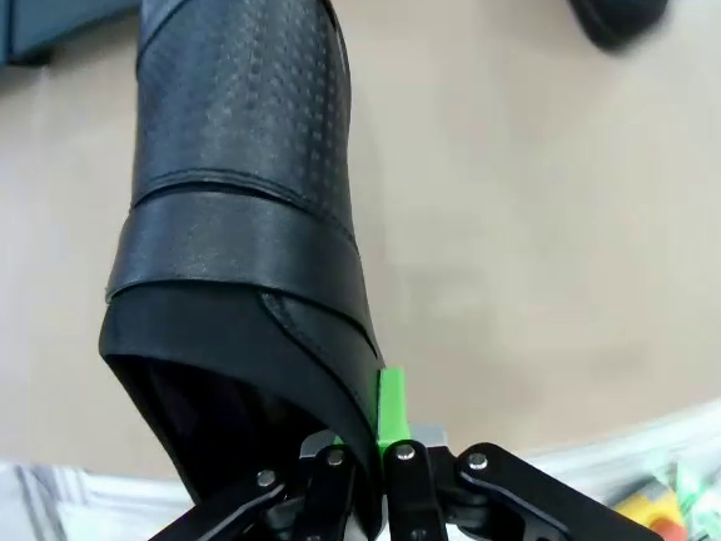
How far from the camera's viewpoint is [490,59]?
334 millimetres

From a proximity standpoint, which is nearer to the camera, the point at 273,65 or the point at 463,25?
the point at 273,65

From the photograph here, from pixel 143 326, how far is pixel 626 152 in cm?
37.7

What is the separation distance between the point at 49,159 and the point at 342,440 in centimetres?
40.1

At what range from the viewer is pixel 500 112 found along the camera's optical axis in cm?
33.3

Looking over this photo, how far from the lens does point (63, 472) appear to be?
1.598 feet

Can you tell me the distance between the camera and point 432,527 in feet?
0.255

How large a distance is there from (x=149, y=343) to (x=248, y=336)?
2.2 centimetres

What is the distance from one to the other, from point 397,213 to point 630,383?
0.786 ft

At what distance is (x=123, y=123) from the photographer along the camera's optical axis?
1.134 ft

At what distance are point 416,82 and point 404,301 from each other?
17.1cm

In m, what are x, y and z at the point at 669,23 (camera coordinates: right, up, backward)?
(0.304, 0.246, -0.328)

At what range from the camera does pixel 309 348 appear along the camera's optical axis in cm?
10.2

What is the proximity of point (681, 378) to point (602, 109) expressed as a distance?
24.4 cm

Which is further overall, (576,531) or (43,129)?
(43,129)

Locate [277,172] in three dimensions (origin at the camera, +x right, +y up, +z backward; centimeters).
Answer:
(-2.1, 2.5, -11.1)

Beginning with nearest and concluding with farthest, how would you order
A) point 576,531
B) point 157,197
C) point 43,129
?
point 576,531 → point 157,197 → point 43,129

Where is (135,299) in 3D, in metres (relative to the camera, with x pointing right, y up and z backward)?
(-0.051, -0.007, -0.095)

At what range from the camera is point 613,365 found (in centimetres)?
32.5

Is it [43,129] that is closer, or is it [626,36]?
[626,36]

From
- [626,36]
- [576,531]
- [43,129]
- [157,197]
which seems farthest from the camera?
[43,129]

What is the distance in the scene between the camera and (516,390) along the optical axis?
0.328 metres

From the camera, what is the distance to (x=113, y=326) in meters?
0.096
